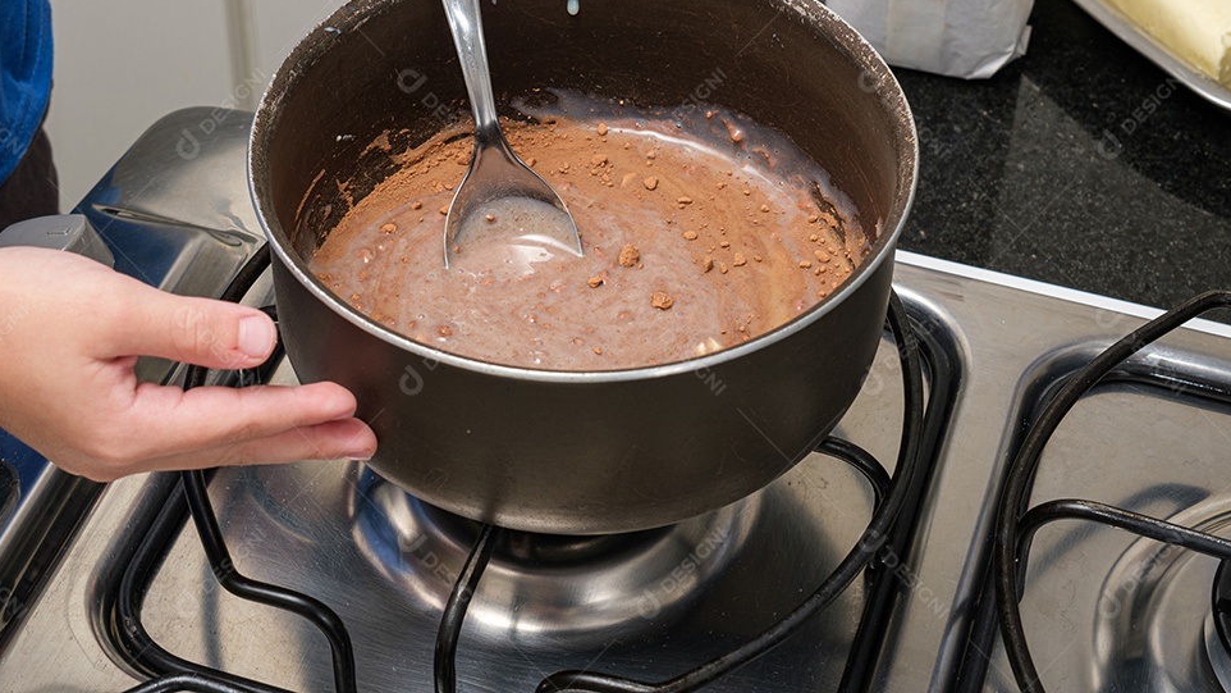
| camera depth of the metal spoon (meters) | 0.636 |
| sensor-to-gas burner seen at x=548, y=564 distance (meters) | 0.593 |
